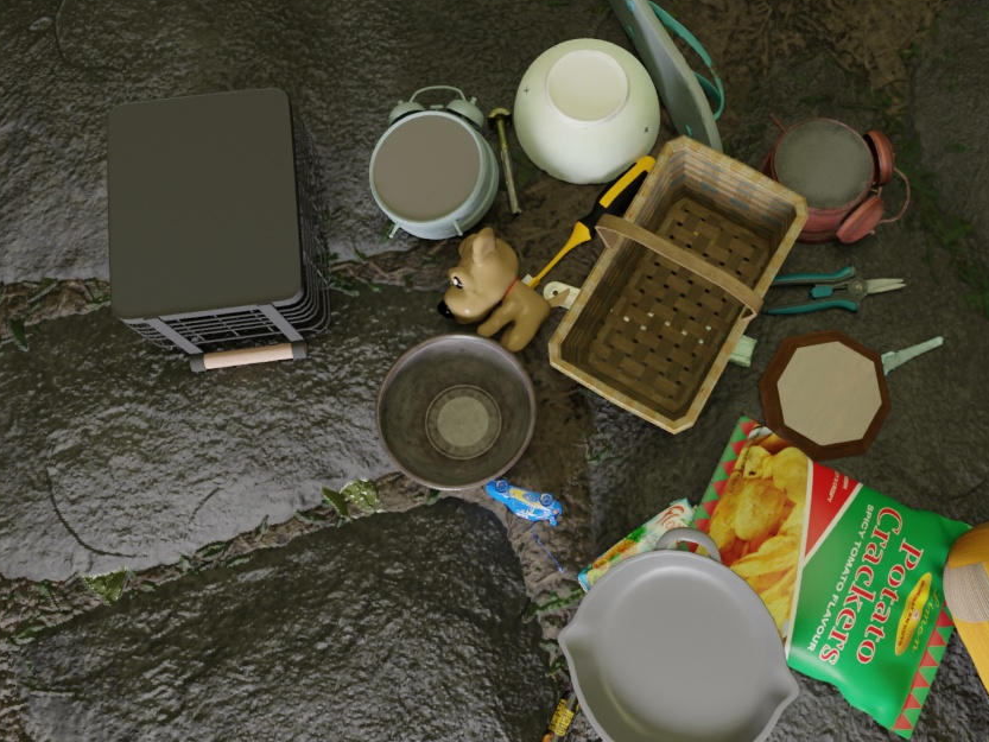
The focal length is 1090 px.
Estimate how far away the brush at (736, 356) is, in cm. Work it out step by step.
Edge pixels: (547, 286), (753, 354)
True span parallel to the image plane ≈ 21.4 cm
Span in pixels = √((753 − 547)² + (354 − 286)²) = 217 px
Distance = focal length × true span ÷ span in pixels = 1090 × 21.4 ÷ 217 = 107.5 cm
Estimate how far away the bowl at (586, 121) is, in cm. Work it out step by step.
Edge pixels: (512, 112), (660, 112)
True span parallel to the image plane ≈ 15.0 cm
Span in pixels = 660 − 512 = 148 px
Distance = focal length × true span ÷ span in pixels = 1090 × 15.0 ÷ 148 = 110.5 cm
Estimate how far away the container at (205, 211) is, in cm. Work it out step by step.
Edge pixels: (218, 93), (218, 367)
True span parallel to the image plane ≈ 25.6 cm
Span in pixels = 367 − 93 = 274 px
Distance = focal length × true span ÷ span in pixels = 1090 × 25.6 ÷ 274 = 101.8 cm
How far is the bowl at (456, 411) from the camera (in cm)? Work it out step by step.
Edge pixels: (375, 411), (537, 411)
True span parallel to the image plane ≈ 15.1 cm
Span in pixels = 537 − 375 = 162 px
Distance = focal length × true span ÷ span in pixels = 1090 × 15.1 ÷ 162 = 101.6 cm
